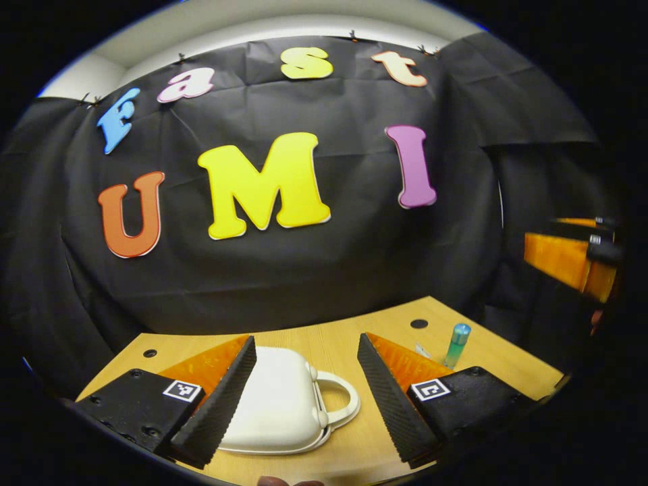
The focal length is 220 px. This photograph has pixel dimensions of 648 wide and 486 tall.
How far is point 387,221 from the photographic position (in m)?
0.631

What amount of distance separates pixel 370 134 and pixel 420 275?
55.3 centimetres

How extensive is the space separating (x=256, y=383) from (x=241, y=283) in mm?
374

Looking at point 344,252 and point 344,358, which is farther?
point 344,252

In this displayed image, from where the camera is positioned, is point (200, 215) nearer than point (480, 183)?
Yes

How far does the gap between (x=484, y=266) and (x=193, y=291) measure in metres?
1.045

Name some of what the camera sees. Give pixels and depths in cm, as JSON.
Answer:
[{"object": "small white suitcase", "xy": [279, 405], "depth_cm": 20.5}, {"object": "teal skin care bottle", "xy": [457, 345], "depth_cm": 30.6}, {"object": "loop handle", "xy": [340, 401], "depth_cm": 28.9}, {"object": "wooden table", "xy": [327, 337], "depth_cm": 55.0}]

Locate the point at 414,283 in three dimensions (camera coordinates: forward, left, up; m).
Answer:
(0.692, -0.316, -0.156)

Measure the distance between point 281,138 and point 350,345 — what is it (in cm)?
67.6

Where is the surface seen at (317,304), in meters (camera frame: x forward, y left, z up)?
(0.632, 0.018, -0.210)

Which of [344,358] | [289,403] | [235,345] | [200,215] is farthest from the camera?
[200,215]

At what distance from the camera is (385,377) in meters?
0.077

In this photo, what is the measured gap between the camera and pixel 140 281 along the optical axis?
1.662 feet

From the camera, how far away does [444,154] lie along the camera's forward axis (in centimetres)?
64.9

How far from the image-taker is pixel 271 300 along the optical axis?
1.973 ft

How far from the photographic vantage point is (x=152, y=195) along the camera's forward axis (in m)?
0.500

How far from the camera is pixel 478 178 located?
2.112 ft

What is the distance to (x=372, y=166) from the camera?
23.80 inches
